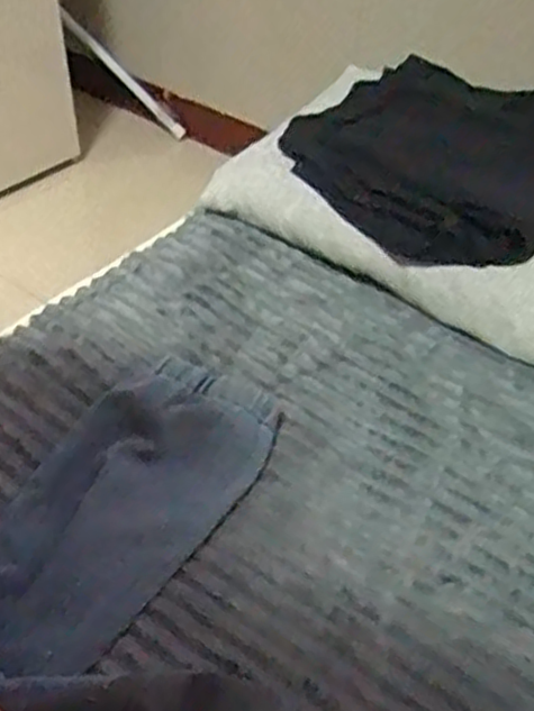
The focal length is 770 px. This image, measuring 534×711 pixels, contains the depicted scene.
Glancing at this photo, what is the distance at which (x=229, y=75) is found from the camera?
6.427 feet

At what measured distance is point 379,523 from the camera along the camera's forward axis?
0.592 metres

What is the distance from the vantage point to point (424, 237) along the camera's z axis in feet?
2.476

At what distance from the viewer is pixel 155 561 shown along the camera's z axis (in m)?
0.545

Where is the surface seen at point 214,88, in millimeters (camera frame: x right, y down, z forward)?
(-127, -626, 1967)

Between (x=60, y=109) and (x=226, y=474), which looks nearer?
(x=226, y=474)

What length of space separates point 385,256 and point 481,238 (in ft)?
0.299

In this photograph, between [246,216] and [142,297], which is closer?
[142,297]

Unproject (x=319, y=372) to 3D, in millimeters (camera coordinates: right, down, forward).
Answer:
(48, 18, 716)

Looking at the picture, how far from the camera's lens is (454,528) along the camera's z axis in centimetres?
58.7

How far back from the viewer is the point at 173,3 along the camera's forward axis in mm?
1944

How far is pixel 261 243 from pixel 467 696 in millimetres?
507

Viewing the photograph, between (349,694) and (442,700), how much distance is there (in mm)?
61

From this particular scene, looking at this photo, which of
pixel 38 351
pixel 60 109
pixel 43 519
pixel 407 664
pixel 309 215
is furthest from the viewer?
pixel 60 109

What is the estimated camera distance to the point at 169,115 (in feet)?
6.631

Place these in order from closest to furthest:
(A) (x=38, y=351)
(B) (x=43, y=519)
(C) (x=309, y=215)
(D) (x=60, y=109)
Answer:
(B) (x=43, y=519)
(A) (x=38, y=351)
(C) (x=309, y=215)
(D) (x=60, y=109)

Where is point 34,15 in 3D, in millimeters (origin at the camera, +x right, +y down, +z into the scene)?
(-479, -687, 1711)

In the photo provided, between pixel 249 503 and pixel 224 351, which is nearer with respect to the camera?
pixel 249 503

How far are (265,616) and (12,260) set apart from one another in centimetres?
136.0

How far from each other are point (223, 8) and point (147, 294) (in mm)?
1365

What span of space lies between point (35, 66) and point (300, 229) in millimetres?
1158

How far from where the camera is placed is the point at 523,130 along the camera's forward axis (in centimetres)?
90.0

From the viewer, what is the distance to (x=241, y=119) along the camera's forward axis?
1941mm
